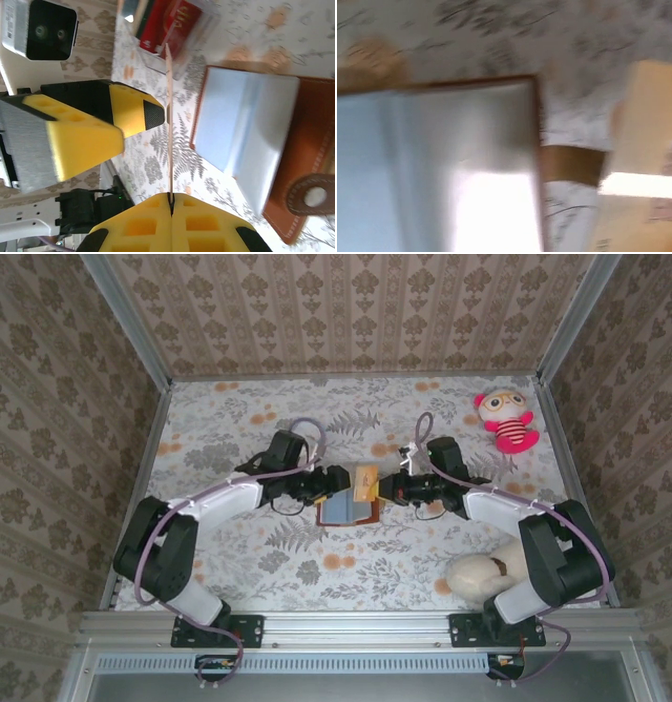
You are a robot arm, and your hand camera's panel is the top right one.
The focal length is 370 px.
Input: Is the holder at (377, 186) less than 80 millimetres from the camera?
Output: No.
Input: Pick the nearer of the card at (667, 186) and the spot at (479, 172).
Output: The card at (667, 186).
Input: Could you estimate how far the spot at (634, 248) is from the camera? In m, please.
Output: Roughly 0.12 metres.
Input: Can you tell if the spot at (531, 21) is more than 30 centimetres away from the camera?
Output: No.
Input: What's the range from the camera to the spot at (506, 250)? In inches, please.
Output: Roughly 7 inches.
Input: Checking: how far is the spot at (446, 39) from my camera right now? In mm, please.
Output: Roughly 187 millimetres.
